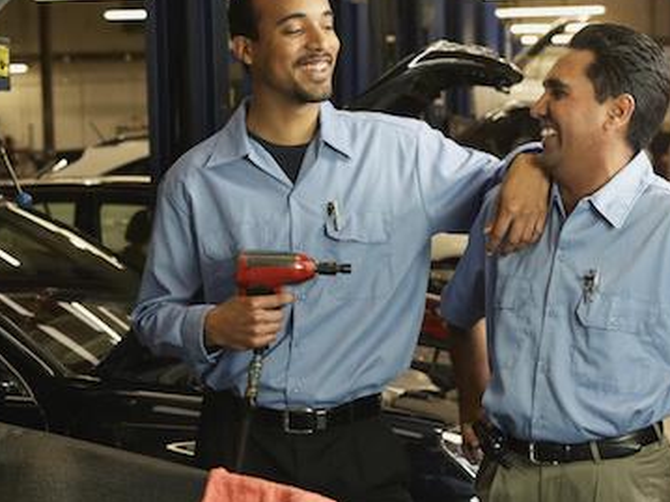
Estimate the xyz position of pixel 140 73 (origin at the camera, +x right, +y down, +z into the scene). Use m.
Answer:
(-3.88, -3.55, 29.22)

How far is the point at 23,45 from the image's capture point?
28081 millimetres

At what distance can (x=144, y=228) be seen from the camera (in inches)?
261

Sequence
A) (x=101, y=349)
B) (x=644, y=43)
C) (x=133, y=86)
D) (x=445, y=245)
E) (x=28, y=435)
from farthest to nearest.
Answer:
1. (x=133, y=86)
2. (x=445, y=245)
3. (x=101, y=349)
4. (x=644, y=43)
5. (x=28, y=435)

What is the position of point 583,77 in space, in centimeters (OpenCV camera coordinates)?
(45, -32, 268)

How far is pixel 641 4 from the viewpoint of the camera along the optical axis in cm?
3337

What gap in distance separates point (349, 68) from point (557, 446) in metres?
4.46

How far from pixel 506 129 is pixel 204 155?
184 inches

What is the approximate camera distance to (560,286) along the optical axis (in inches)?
107

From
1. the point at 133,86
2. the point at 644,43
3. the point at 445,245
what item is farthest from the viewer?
the point at 133,86

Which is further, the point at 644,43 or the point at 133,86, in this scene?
the point at 133,86

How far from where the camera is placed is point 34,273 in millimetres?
4987

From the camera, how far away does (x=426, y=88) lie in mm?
4762

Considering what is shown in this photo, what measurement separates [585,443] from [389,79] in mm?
2025

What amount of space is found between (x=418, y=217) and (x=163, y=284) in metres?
0.55

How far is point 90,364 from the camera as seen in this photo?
442 centimetres

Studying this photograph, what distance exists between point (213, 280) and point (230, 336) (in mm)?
295

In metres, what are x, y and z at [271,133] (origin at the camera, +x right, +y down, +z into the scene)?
(-0.13, -0.25, 3.07)

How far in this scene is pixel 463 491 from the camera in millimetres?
3994

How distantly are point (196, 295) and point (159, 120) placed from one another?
1980mm

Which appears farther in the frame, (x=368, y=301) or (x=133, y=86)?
(x=133, y=86)

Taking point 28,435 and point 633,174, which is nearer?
point 28,435

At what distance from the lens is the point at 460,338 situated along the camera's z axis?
10.4ft
